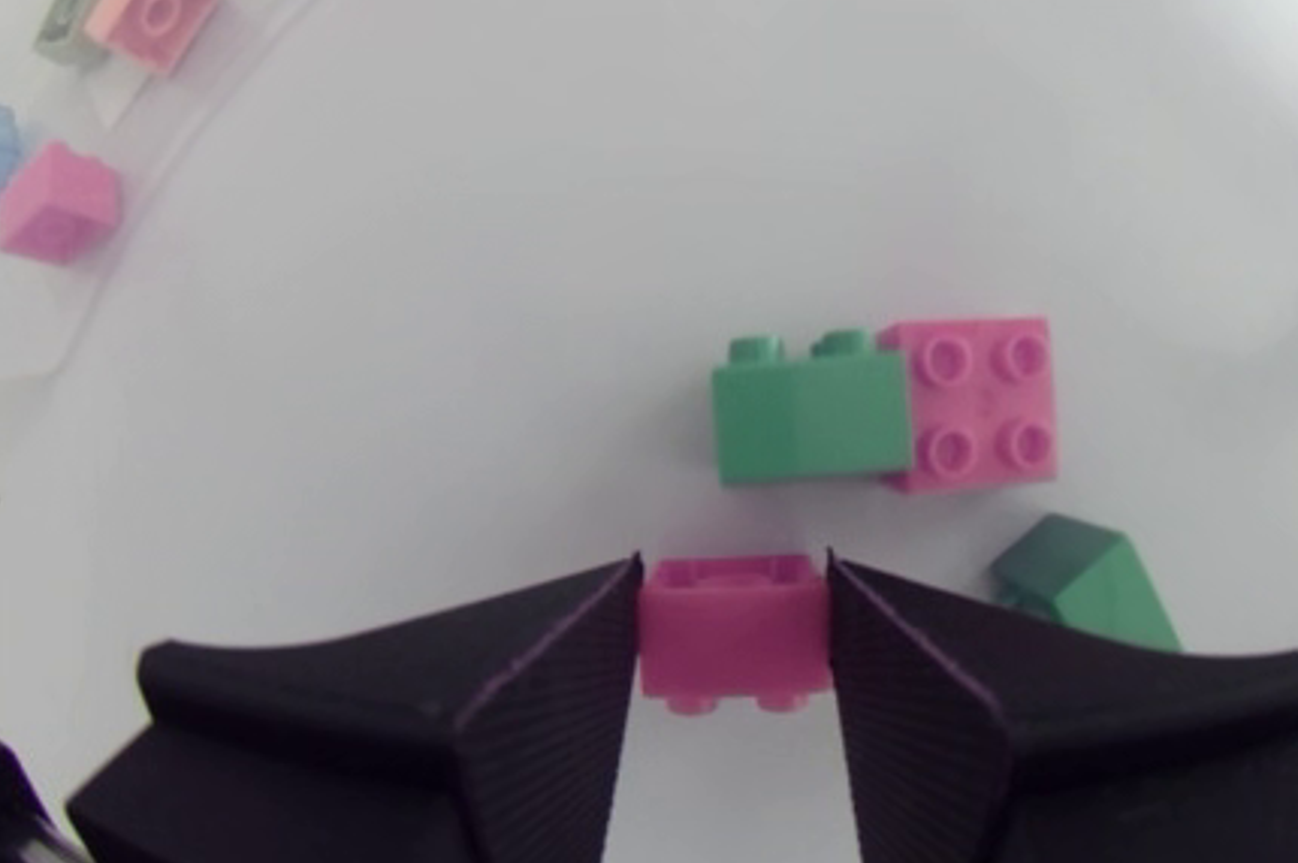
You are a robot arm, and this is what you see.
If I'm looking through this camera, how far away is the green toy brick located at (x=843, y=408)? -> 108 mm
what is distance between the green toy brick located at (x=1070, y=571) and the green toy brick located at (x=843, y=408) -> 54 mm
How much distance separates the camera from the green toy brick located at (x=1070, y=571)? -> 112 mm
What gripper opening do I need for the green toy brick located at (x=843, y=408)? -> 18 mm
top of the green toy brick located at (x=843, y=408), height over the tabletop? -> 31 mm
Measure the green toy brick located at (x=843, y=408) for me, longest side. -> 31 mm
